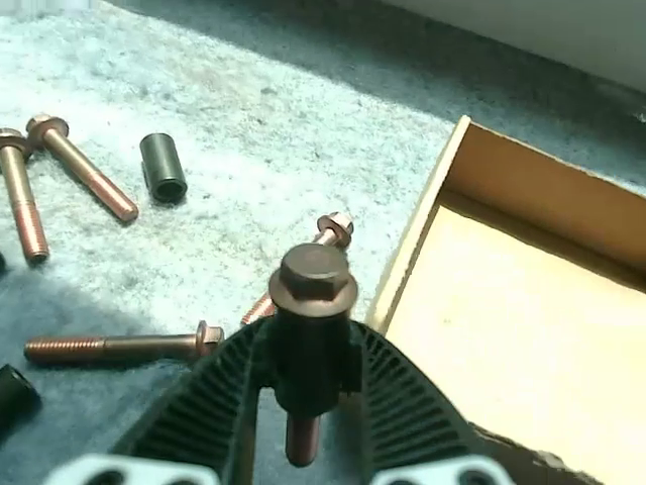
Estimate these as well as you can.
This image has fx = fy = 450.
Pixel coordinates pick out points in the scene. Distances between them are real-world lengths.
Question: Report the point-to-point distance between the point at (77, 28) and the point at (565, 199).
Answer: 33.1 cm

Question: Would you say the copper-coloured hex-head bolt at pixel (314, 283) sits under 6.6 cm away from the camera?
Answer: nope

Question: How far into the scene is the dark cylindrical metal sleeve at pixel (302, 372), counting from the camera?
Answer: 10.9 cm

Question: Let me know whether the point at (108, 187) is farther from the camera than 44 cm.
Answer: nope

Question: Figure out whether the point at (152, 203) or the point at (132, 103) is nearer the camera.
Answer: the point at (152, 203)

